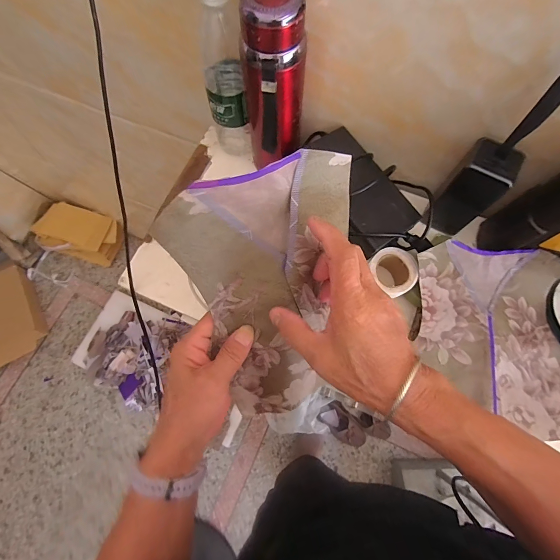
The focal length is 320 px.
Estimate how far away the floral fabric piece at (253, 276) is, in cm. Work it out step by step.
Opposite edges: (273, 163), (274, 412)
Real size ≈ 23.0 cm
Size in pixels = √((274 − 273)² + (412 − 163)²) = 249 px
Depth = focal length × real size / size in pixels = 320 × 23.0 / 249 = 29.6 cm
